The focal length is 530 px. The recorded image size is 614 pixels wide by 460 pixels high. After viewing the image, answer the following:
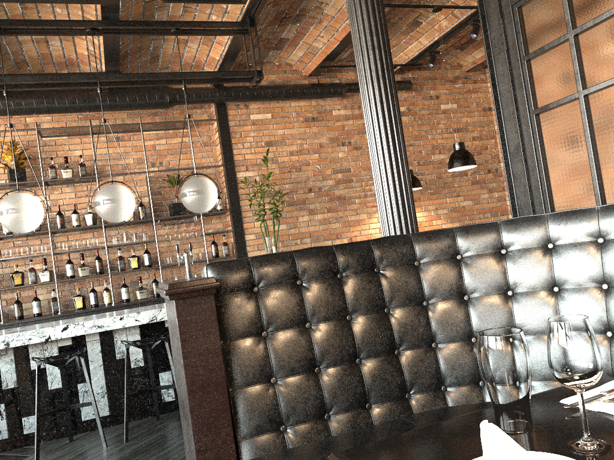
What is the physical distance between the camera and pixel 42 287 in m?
6.19

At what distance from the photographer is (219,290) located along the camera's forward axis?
202 centimetres

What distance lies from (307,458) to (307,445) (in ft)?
0.44

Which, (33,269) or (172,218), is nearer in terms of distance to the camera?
(33,269)

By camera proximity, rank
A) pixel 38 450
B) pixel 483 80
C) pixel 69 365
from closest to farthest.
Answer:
pixel 38 450
pixel 69 365
pixel 483 80

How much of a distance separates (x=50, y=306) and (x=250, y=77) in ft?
11.7

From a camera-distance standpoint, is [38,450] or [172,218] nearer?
[38,450]

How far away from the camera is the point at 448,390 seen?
2.16 m

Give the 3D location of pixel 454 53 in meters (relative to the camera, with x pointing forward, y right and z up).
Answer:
(7.57, 2.10, 2.51)

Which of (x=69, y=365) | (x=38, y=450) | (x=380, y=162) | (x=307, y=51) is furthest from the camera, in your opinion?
(x=307, y=51)

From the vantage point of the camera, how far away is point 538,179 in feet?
9.58

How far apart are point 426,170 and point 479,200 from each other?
0.97m

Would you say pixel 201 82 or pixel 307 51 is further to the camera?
pixel 307 51

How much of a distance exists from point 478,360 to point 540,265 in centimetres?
46

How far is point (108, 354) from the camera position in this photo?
438 centimetres

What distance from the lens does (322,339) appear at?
2.08 meters

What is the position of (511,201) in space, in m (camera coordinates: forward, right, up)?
(3.12, 1.20, 0.17)

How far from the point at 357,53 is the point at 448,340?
5.28 ft

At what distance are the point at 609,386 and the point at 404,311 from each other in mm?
969

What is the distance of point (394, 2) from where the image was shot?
5514 mm

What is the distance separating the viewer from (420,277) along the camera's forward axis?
226cm

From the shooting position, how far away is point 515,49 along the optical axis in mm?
2963

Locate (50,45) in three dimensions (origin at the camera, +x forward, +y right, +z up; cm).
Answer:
(552, -266, 192)
